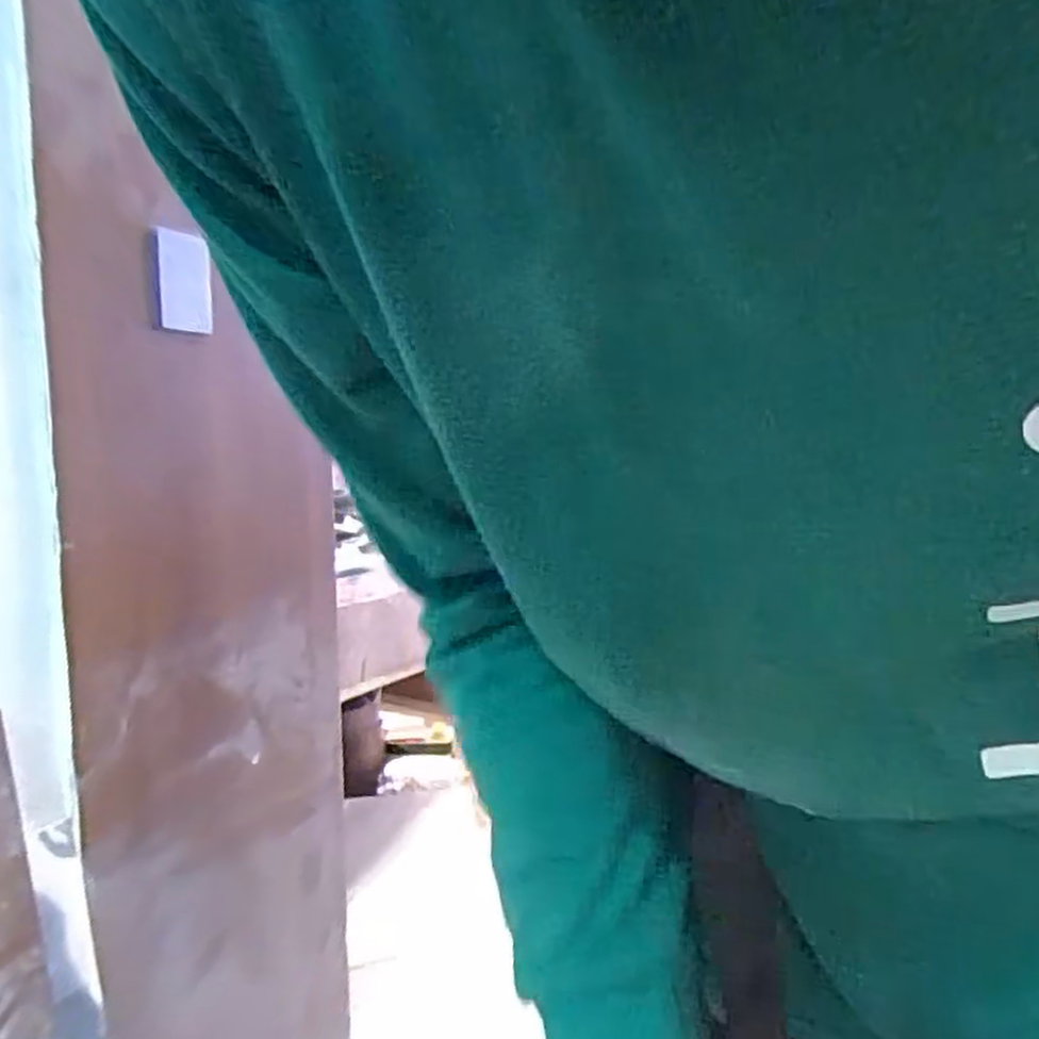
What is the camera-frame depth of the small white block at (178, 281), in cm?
97.1
